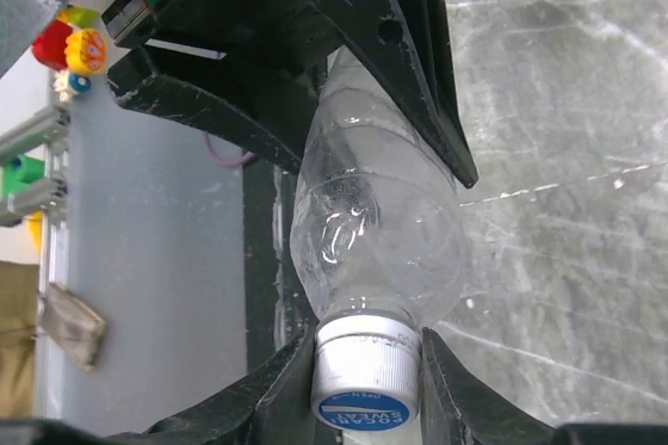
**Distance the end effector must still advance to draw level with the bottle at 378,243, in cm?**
1.9

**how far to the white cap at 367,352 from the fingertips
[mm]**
27

